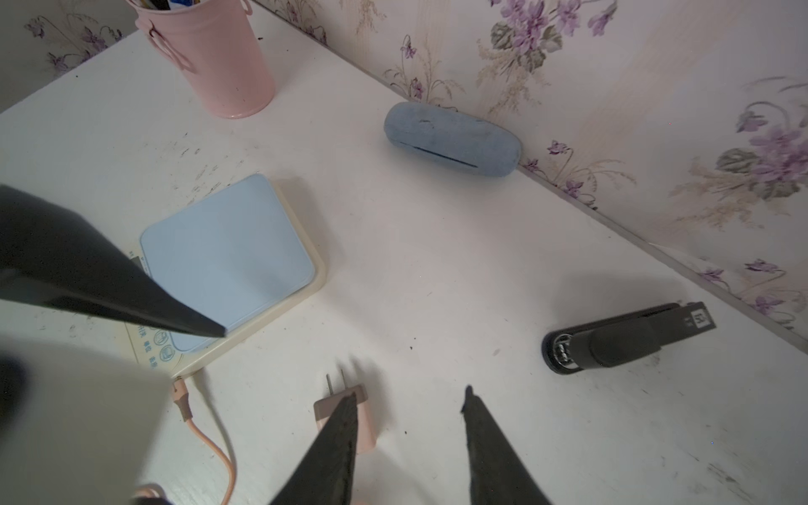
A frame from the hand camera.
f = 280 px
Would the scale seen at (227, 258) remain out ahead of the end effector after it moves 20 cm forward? No
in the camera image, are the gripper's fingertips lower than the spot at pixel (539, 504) No
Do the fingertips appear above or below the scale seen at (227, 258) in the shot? Below
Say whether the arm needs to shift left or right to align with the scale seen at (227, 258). left
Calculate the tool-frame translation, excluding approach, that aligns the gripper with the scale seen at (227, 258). 16.5 cm left and 3.3 cm down
